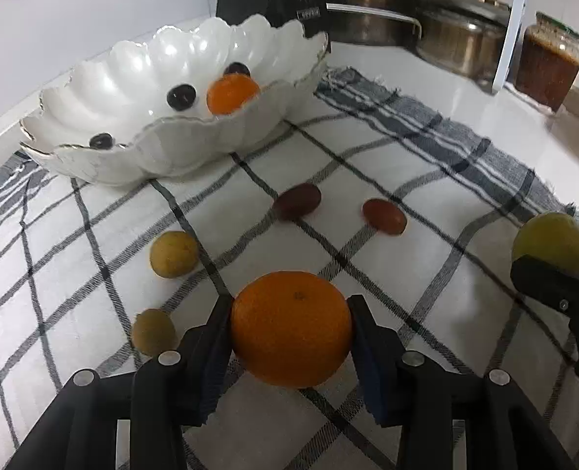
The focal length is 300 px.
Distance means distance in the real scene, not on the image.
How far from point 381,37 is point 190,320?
1.584ft

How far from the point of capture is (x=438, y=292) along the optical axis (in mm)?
150

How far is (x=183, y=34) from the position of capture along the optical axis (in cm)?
30.1

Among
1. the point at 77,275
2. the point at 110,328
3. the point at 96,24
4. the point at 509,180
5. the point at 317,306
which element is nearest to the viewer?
the point at 317,306

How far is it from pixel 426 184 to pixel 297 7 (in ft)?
0.88

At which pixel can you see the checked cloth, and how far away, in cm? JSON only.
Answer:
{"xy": [49, 284], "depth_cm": 15.6}

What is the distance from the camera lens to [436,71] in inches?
13.93

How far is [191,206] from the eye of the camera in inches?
7.65

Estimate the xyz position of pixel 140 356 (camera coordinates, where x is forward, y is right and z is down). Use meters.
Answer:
(0.132, -0.077, 0.063)

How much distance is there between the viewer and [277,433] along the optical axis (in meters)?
0.11

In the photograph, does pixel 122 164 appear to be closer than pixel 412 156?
Yes

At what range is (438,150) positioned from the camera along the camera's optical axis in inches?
8.94

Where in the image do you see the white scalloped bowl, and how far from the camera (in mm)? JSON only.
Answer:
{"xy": [122, 157], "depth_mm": 146}

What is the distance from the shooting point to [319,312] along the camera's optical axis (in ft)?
0.32

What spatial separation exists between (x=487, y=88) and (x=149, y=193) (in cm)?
45.3

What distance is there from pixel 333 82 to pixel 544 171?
249mm

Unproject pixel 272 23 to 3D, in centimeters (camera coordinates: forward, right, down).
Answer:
(29.3, -2.0, -25.0)

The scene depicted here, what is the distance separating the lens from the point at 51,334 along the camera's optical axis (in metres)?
0.14

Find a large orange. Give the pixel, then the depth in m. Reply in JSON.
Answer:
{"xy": [291, 328], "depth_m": 0.093}

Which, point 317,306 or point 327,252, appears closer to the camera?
point 317,306
